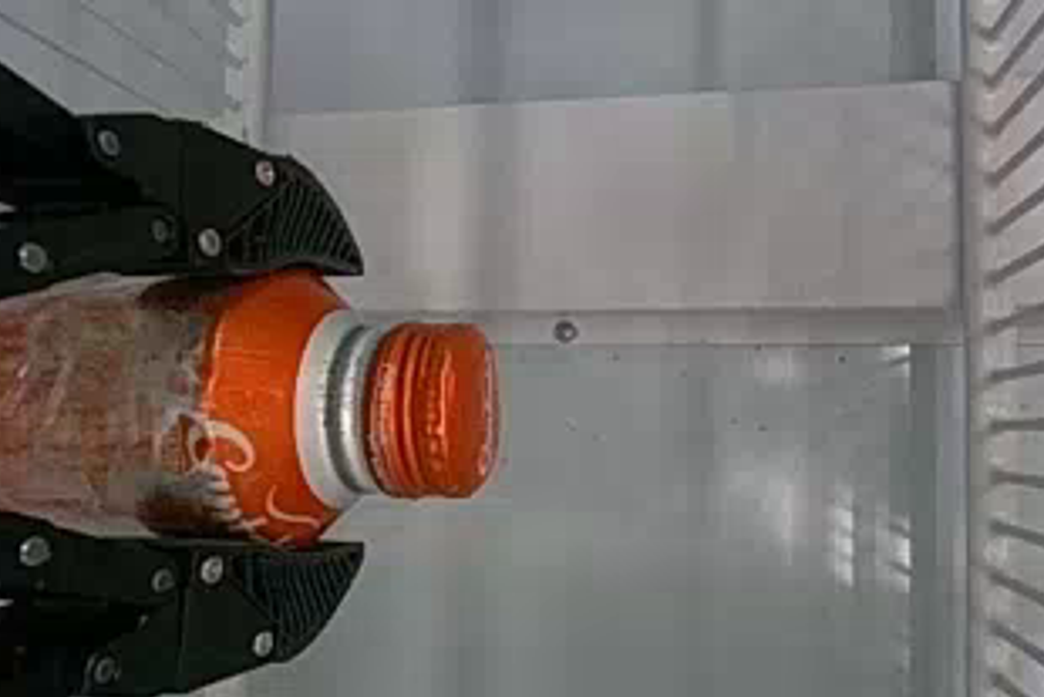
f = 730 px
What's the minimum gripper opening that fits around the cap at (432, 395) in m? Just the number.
0.027

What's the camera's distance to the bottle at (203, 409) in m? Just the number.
0.135

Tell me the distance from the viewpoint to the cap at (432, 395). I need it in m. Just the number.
0.147

